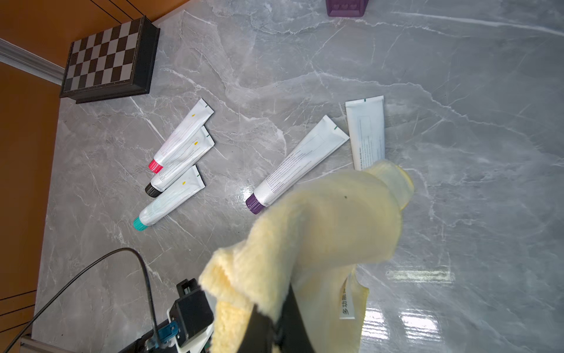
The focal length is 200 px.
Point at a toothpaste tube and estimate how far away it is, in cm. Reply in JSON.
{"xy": [189, 184], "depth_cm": 36.8}
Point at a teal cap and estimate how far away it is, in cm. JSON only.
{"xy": [138, 224], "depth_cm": 38.0}
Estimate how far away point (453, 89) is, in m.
0.24
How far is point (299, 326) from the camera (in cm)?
6.5
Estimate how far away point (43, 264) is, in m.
0.54
